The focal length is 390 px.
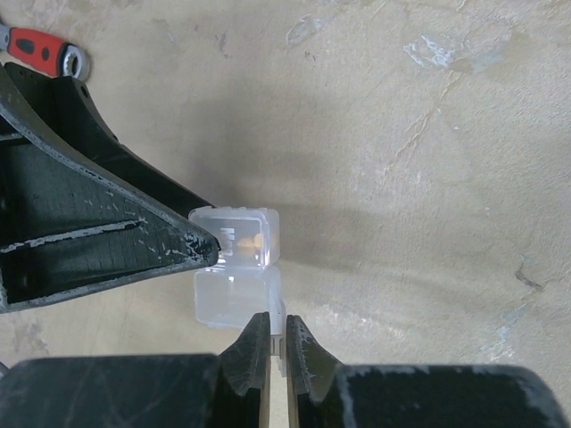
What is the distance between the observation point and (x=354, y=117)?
21.3 cm

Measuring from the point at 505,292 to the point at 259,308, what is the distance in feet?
0.37

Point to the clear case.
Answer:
[235, 299]

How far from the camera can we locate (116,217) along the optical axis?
153mm

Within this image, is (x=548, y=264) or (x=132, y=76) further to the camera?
(x=132, y=76)

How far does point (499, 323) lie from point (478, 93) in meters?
0.11

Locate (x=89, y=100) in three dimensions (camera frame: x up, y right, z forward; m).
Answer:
(0.065, -0.112, 0.221)

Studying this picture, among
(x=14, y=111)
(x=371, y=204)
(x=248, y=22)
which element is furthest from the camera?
(x=248, y=22)

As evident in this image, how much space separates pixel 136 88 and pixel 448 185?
251 millimetres

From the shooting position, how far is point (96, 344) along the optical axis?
36.8cm

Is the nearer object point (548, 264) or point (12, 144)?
point (12, 144)

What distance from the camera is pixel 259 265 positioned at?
0.17 m

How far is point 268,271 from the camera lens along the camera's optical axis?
0.17m

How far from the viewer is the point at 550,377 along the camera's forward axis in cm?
16.9

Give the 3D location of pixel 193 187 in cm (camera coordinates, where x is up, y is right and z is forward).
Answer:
(1.9, -6.8, 28.4)

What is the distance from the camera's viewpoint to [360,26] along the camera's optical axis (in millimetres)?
209

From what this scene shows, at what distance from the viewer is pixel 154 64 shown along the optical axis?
0.985 ft

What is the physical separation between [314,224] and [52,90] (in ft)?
0.53
